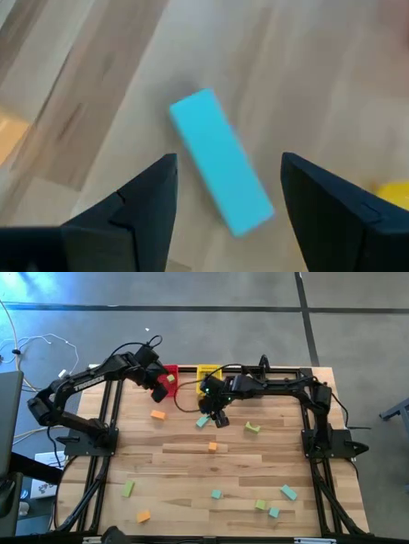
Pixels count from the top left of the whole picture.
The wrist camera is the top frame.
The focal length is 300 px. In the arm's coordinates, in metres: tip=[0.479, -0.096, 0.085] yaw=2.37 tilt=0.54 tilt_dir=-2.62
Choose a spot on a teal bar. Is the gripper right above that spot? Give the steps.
Teal bar: at (221, 162)
Going straight down, the gripper lands at: (202, 164)
Gap right in the image ≈ 0.012 m
Gap up in the image ≈ 0.002 m
Image right, in the arm's axes = (cos(yaw), sin(yaw)) = (cos(2.37), sin(2.37)) = (-0.717, 0.697)
Image up, in the arm's axes = (-sin(yaw), cos(yaw)) = (-0.697, -0.717)
Move = gap right × image right + gap up × image up = 0.012 × (-0.717, 0.697) + 0.002 × (-0.697, -0.717) = (-0.010, 0.007) m
New position = tip + move = (0.479, -0.096) + (-0.010, 0.007) = (0.469, -0.089) m
Length of the move = √((-0.010)² + 0.007²) = 0.012 m
Lined up (within 0.02 m)? 0.012 < 0.02, so yes
